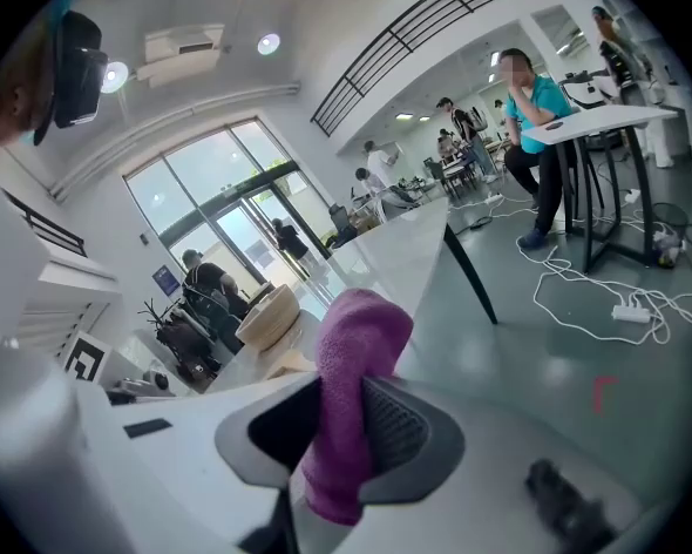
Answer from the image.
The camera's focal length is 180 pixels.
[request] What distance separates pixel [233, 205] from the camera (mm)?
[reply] About 3190 mm.
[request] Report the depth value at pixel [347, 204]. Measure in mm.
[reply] Estimated at 4416 mm.
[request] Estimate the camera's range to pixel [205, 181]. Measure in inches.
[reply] 112 in, roughly.
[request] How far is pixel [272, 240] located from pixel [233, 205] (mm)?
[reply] Close to 1101 mm.
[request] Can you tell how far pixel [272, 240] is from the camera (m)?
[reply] It's about 3.60 m away.
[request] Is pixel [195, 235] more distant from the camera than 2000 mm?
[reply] yes
